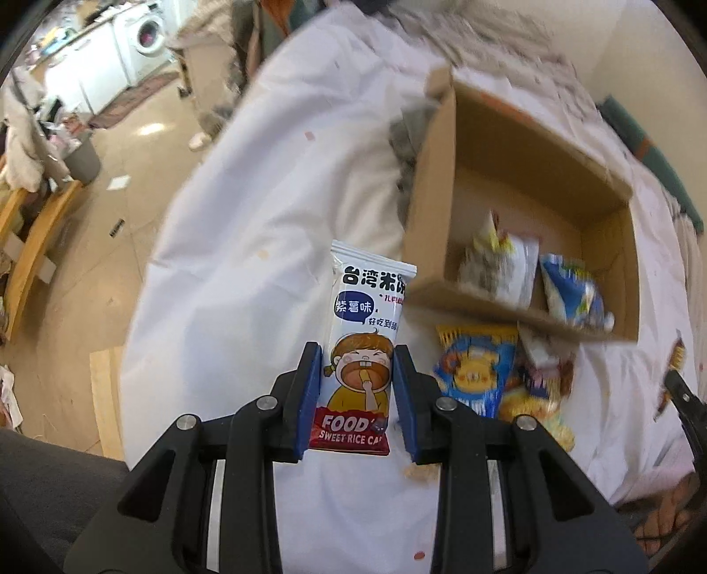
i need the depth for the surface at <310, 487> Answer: 6.4 inches, roughly.
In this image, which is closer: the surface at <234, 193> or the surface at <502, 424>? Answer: The surface at <502, 424>, it seems.
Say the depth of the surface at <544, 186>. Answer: 10.0 inches, roughly.
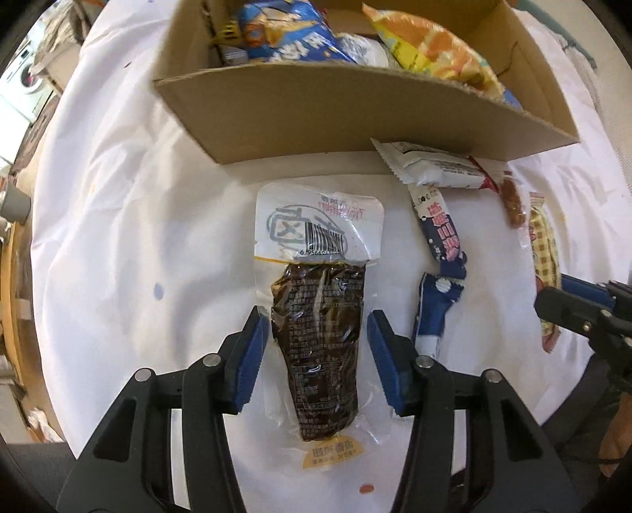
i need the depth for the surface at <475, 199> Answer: 6.7 inches, roughly.
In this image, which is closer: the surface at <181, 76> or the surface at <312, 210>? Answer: The surface at <181, 76>, it seems.
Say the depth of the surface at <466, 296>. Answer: 6.0 inches, roughly.
